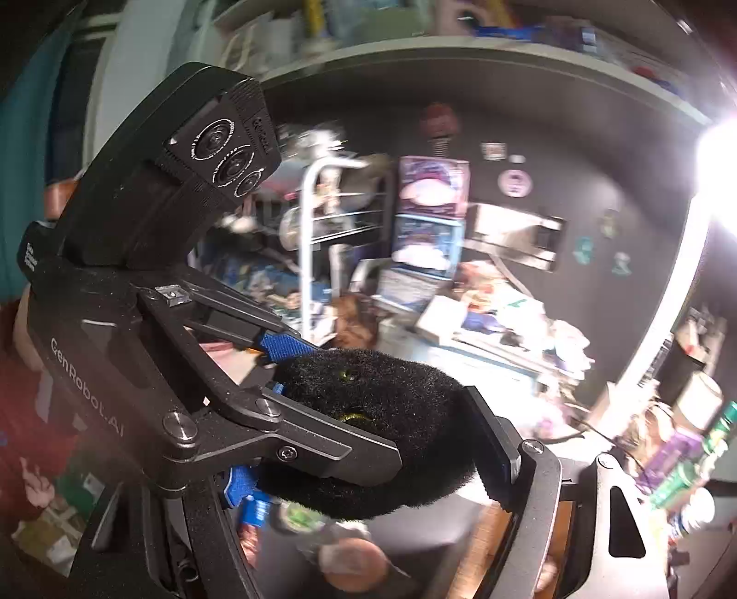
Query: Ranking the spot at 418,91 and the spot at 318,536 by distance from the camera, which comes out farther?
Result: The spot at 418,91.
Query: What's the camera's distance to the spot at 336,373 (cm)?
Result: Approximately 11.8 centimetres.
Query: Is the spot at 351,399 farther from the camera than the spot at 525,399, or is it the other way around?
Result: The spot at 525,399.
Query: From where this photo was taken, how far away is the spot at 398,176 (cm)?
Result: Approximately 51.7 centimetres.
